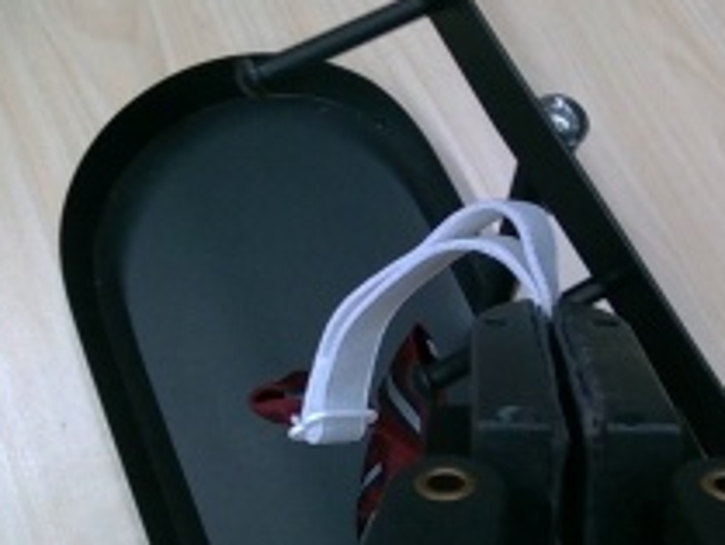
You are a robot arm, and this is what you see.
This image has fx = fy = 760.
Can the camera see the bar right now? Yes
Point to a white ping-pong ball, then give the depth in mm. I don't see any white ping-pong ball in this image.
